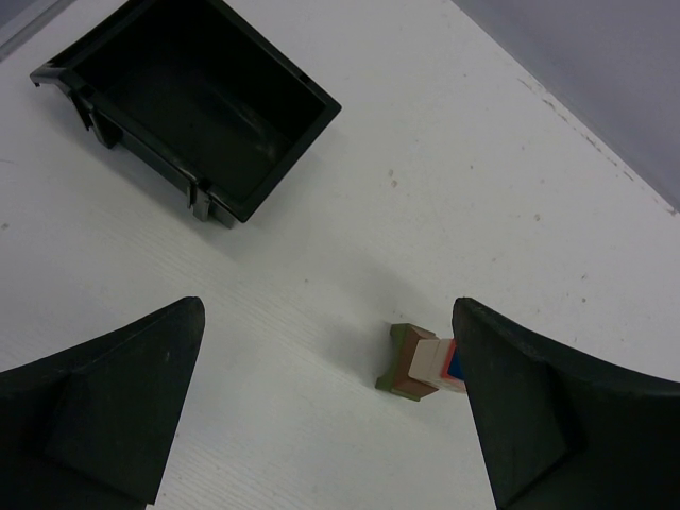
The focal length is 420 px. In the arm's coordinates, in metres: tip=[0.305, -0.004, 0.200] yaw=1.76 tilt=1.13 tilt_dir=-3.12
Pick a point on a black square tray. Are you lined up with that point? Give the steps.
Black square tray: at (175, 80)
Where the gripper would land if lowered vertically: (249, 349)
Error right in the image ≈ -0.077 m
Error up in the image ≈ 0.218 m
Image right, in the arm's axes = (cos(yaw), sin(yaw)) = (cos(1.76), sin(1.76)) = (-0.188, 0.982)
Image up, in the arm's axes = (-sin(yaw), cos(yaw)) = (-0.982, -0.188)
Move = error right × image right + error up × image up = -0.077 × (-0.188, 0.982) + 0.218 × (-0.982, -0.188) = (-0.200, -0.117) m
Goal = tip + move = (0.305, -0.004) + (-0.200, -0.117) = (0.105, -0.121) m
Length of the move = √((-0.200)² + (-0.117)²) = 0.232 m
Lined up (within 0.02 m)? 0.232 ≥ 0.02, so no
